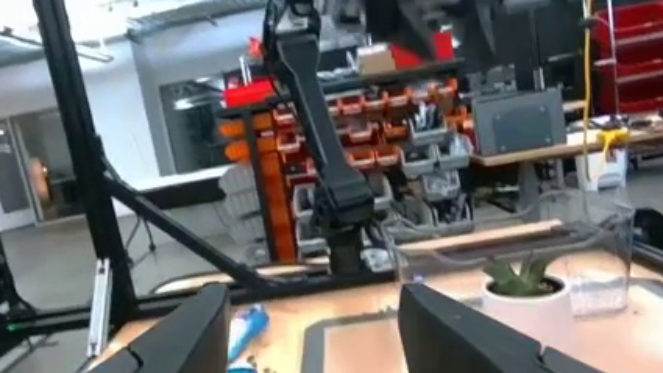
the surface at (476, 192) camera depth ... 8 feet
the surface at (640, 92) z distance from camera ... 14 feet
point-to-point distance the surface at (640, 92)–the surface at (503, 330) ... 16 feet
